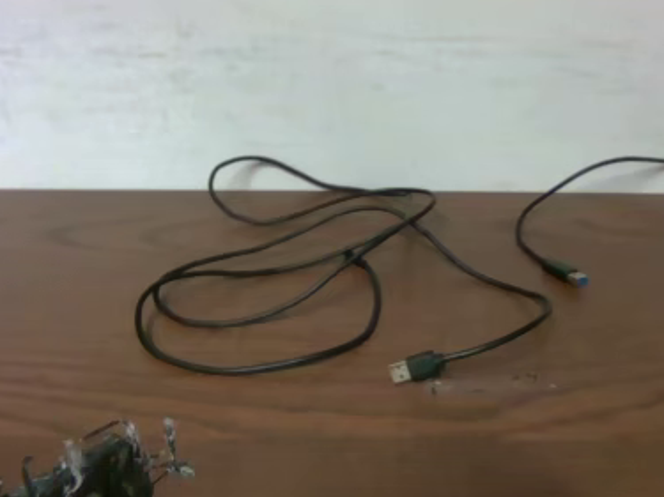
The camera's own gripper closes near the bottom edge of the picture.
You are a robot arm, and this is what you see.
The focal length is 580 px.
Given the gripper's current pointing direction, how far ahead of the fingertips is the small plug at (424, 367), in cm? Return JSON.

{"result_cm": 23.1}

